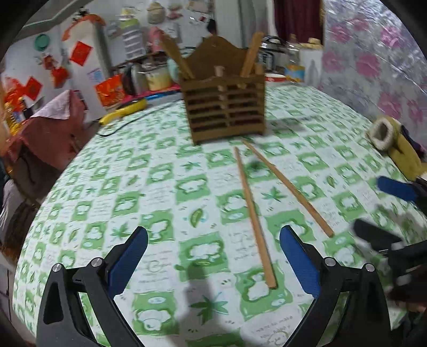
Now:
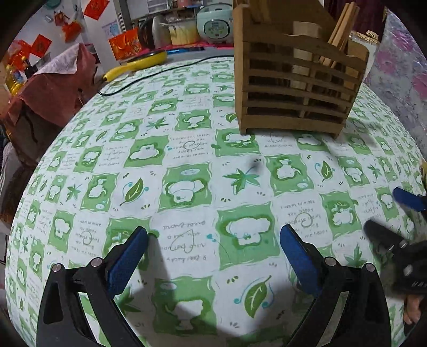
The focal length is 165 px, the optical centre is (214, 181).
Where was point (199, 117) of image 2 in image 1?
[169, 141]
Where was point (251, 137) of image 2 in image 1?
[199, 146]
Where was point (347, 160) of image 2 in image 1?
[270, 144]
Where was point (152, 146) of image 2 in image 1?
[142, 159]
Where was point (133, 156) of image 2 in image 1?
[131, 166]
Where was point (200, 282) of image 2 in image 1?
[166, 212]
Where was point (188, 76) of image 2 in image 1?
[163, 117]
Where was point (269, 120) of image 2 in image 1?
[208, 133]
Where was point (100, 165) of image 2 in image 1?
[110, 174]
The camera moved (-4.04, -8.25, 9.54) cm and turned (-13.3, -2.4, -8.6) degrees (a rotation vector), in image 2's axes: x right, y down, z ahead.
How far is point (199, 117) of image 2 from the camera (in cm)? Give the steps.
In image 1: (169, 141)
Lens distortion: small
Without the rotation = (169, 141) rotated by (13.3, 2.4, 8.6) degrees = (183, 91)
Shift in y = 91 - 117 = -26 px
Pixels from centre = 91 - 181 = -90 px
Depth = (focal length * move down - pixels from centre * move ahead) / shift = (165 * (-8.25) - (-90) * 9.54) / (-26) = (-1361.25 - (-858.6)) / (-26) = -502.65 / (-26) = 19.3 cm
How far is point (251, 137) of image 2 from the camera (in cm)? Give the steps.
In image 1: (199, 146)
Lens distortion: small
Without the rotation = (199, 146) rotated by (13.3, 2.4, 8.6) degrees = (214, 102)
Shift in x = 214 - 251 = -37 px
Pixels from centre = 214 - 214 = 0 px
Depth = (focal length * move right - pixels from centre * move ahead) / shift = (165 * (-4.04) - 0 * 9.54) / (-37) = (-666.6 - 0) / (-37) = -666.6 / (-37) = 18.0 cm
